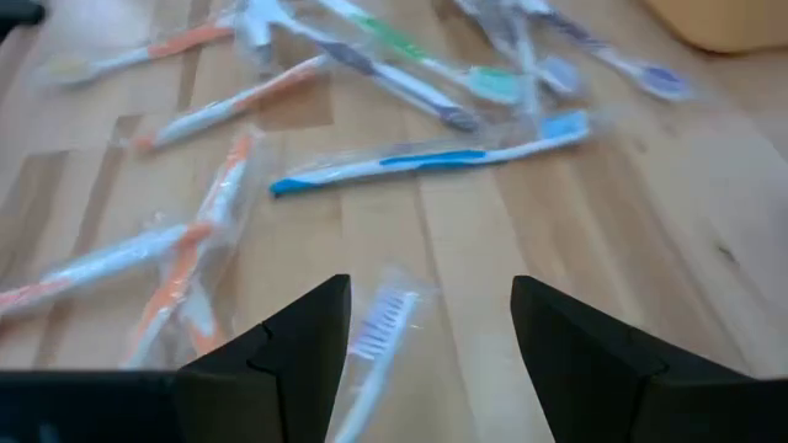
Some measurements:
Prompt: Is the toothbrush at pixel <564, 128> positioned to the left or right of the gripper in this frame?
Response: right

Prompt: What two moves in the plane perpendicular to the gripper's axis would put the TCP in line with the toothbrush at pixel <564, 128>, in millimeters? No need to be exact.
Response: right 87 mm, up 26 mm

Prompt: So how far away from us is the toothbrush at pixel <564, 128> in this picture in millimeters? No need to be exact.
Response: 230 mm

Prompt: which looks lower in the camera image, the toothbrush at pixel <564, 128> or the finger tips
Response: the finger tips

